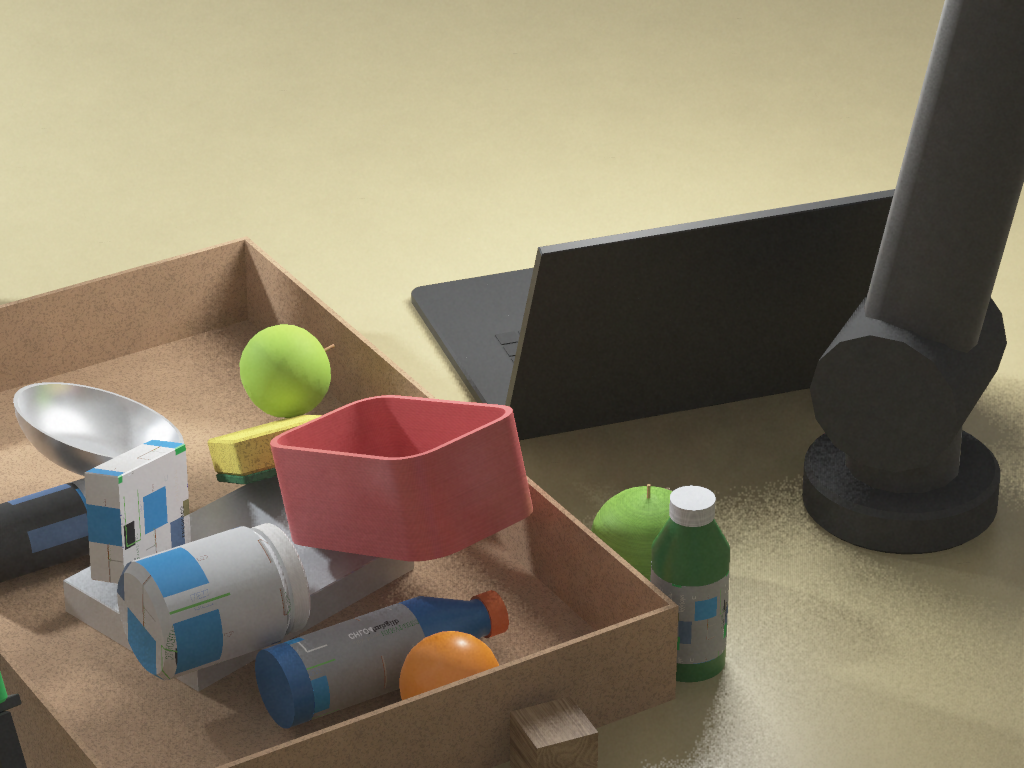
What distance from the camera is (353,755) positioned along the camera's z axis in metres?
2.12

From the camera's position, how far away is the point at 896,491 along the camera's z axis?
2.41m

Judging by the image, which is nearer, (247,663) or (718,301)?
(247,663)

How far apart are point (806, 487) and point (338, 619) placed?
361mm

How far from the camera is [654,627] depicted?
7.265 feet

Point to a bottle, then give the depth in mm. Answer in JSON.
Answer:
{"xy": [695, 581], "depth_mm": 2230}

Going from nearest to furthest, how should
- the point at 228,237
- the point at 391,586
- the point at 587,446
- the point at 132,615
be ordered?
the point at 132,615
the point at 391,586
the point at 587,446
the point at 228,237

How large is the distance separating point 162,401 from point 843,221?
21.22 inches

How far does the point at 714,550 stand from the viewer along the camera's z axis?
87.79 inches

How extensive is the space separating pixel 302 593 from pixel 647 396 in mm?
422

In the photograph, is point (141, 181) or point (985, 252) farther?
point (141, 181)

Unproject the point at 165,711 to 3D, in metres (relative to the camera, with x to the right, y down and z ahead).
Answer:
(-0.229, 0.216, 2.237)

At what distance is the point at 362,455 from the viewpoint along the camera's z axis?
2.24 m

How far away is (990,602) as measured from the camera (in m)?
2.35

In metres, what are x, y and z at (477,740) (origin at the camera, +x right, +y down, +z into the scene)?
(-0.022, 0.229, 2.172)

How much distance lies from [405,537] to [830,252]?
0.43 m

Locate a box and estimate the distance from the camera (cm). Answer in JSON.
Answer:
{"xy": [136, 506], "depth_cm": 228.2}

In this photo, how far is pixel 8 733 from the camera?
174.2 cm

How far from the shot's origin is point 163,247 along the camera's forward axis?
2796 mm
